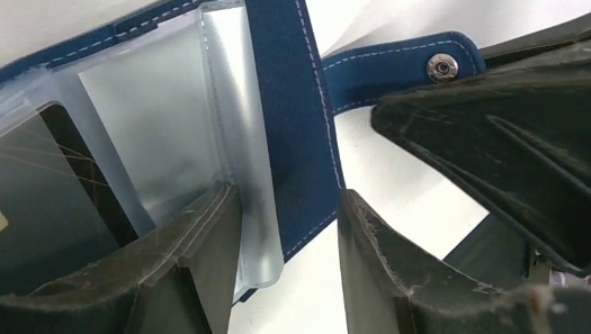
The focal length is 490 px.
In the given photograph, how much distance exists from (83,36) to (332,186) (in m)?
0.10

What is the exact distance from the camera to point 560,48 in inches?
5.76

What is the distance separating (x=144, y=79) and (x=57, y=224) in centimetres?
3.9

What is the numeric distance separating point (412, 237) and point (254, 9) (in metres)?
0.15

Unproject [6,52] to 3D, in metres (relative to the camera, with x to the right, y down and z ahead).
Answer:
(-0.064, -0.025, 0.107)

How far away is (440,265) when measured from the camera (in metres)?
0.09

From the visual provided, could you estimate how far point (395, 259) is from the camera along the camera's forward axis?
8.8cm

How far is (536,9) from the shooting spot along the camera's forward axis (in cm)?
26.4

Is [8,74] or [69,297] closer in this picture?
[69,297]

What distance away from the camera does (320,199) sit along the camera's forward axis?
175mm

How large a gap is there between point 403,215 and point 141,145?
5.70 inches

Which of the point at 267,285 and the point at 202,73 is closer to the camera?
the point at 202,73

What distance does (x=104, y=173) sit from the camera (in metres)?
0.12

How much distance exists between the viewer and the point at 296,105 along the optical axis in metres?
0.15

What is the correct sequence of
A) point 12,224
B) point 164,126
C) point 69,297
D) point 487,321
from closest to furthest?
1. point 487,321
2. point 69,297
3. point 12,224
4. point 164,126

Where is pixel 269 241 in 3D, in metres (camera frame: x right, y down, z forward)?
(-0.008, 0.024, 0.160)

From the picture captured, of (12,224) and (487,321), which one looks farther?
(12,224)

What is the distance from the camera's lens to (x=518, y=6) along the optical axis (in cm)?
24.9

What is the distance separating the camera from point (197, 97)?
0.13 m

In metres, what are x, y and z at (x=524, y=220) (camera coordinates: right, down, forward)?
(0.070, 0.016, 0.149)

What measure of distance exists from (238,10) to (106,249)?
0.229 ft

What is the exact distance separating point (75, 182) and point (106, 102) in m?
0.02

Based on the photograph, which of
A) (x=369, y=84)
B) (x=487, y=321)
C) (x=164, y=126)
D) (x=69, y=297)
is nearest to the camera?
(x=487, y=321)
